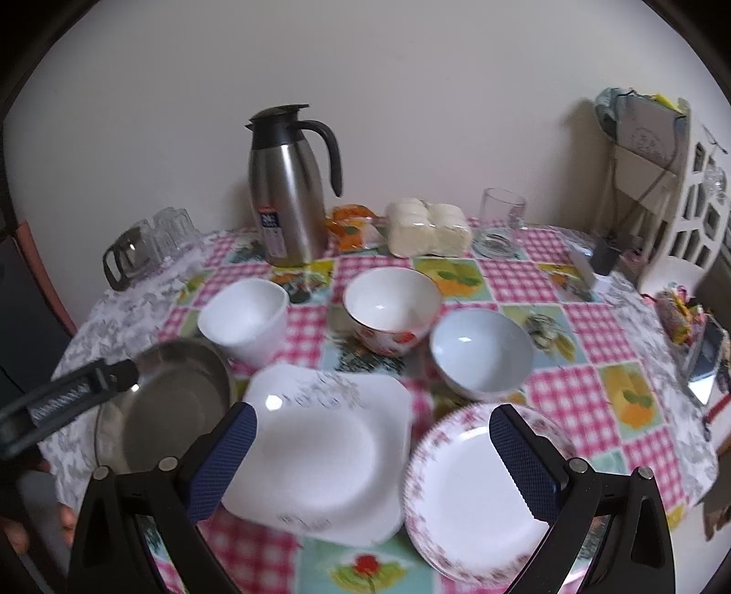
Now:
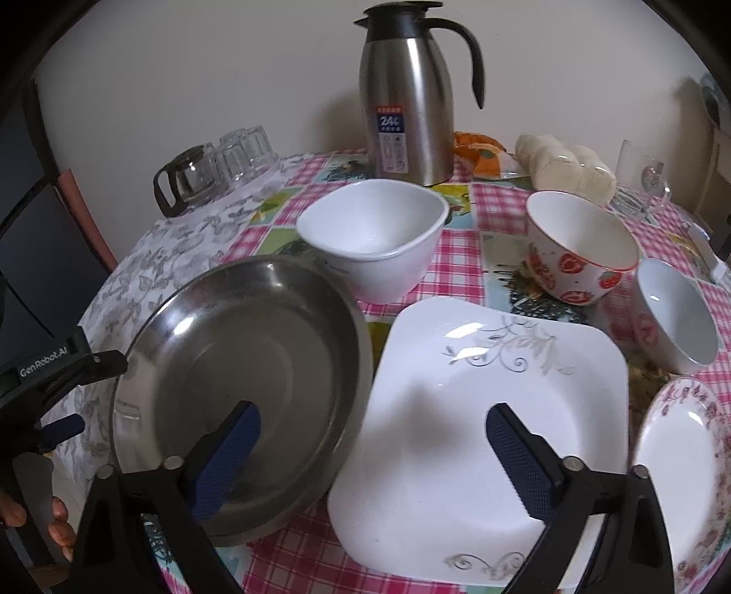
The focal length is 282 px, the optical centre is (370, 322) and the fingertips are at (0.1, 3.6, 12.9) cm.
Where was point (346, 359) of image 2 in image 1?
[229, 406]
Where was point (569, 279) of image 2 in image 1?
[372, 341]
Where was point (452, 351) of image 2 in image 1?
[287, 397]
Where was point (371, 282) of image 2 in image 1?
[243, 356]
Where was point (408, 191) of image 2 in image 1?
[264, 289]
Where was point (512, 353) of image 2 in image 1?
[328, 397]
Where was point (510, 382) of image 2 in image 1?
[326, 415]
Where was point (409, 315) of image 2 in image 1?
[259, 378]
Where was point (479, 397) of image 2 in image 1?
[305, 425]
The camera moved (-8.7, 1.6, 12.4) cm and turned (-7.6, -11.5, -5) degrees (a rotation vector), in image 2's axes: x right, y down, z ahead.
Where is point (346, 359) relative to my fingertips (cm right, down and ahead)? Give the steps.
In image 1: (229, 406)
Lens distortion: too large to triangulate
Depth by eye ≈ 18.5 cm
Right of the camera = (x - centre x) × depth / focal length = (346 - 370) × 18.5 / 282 = -1.6 cm
Down from the camera = (y - centre y) × depth / focal length = (359 - 322) × 18.5 / 282 = 2.4 cm
Offset = (right, down, depth) - fingertips = (-1.6, 2.4, 18.5) - (0.1, 3.6, 12.9) = (-1.7, -1.2, 5.6) cm
Between the fingers? no
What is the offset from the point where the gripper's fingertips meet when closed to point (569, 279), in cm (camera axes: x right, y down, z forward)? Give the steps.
In image 1: (372, 341)
Lens distortion: too large to triangulate
Depth by eye ≈ 17.3 cm
Right of the camera ≈ 15.0 cm
Down from the camera ≈ -3.2 cm
Offset = (right, down, depth) - fingertips = (15.0, -3.2, 17.3) - (0.1, 3.6, 12.9) = (14.9, -6.8, 4.4) cm
Between the fingers? no
